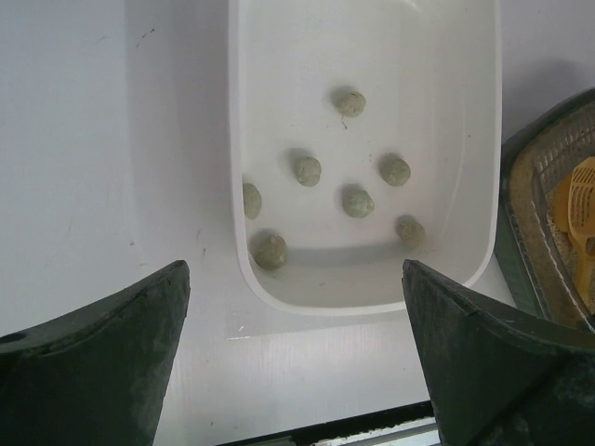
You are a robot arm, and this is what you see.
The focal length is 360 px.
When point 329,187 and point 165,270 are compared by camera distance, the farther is point 329,187.
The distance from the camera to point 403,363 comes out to 447 mm.
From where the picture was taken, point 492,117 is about 375 mm away.
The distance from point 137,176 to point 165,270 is 233 mm.
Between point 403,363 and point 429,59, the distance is 371 mm.
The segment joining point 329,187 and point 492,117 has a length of 185 mm.
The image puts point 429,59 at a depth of 426 mm.
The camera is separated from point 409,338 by 448 mm.
